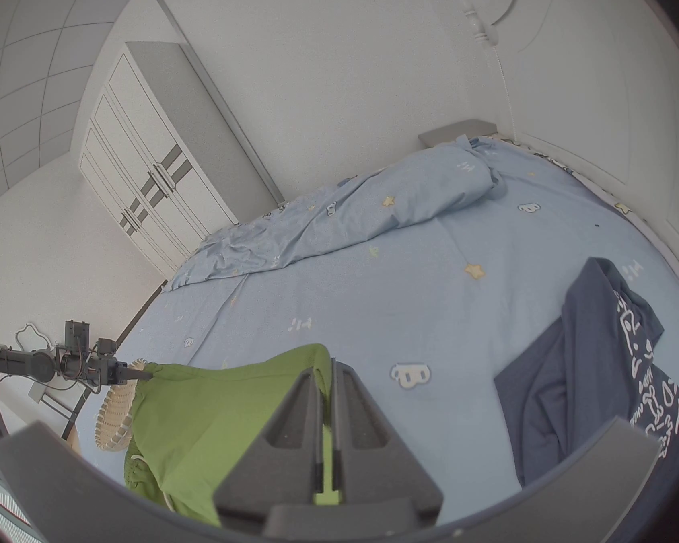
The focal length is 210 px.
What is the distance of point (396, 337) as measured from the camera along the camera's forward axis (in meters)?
0.305

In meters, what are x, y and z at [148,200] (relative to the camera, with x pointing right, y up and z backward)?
(-1.515, 0.551, -1.197)

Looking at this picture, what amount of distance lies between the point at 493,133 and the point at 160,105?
177.1 cm

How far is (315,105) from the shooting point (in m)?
1.124

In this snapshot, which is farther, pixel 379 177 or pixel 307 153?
pixel 307 153

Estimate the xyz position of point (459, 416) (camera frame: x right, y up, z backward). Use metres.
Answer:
(0.138, -0.164, -0.192)

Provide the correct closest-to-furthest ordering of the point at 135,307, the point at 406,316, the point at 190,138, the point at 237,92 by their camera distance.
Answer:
the point at 406,316 < the point at 190,138 < the point at 237,92 < the point at 135,307

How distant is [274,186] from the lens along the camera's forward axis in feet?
5.131

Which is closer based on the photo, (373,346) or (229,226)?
(373,346)

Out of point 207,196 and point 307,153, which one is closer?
point 207,196

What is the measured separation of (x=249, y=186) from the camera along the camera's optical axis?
137.7 centimetres

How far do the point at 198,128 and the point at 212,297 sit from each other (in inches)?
45.44

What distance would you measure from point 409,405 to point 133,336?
128.8 cm

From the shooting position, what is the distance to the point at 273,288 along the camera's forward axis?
1.766 feet

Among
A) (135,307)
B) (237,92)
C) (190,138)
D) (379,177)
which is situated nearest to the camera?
(379,177)

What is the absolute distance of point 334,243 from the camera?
549mm

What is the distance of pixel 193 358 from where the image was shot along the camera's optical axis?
1.464 feet

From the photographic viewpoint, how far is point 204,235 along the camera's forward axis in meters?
1.368

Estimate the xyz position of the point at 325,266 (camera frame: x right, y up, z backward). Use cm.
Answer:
(-3.6, 1.1, -51.9)

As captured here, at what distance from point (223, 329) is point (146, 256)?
216.7 centimetres

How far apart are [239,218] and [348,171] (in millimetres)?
835

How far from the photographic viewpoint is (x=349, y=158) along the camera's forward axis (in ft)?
4.408

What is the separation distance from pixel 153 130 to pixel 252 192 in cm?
81.9
